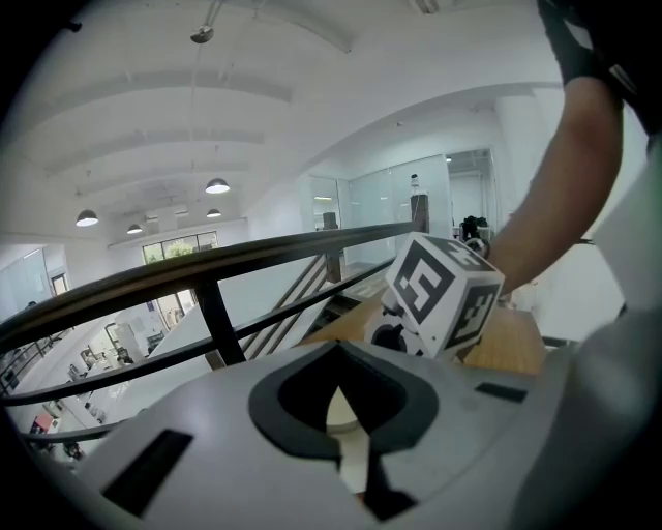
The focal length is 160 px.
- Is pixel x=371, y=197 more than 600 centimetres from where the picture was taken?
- nope
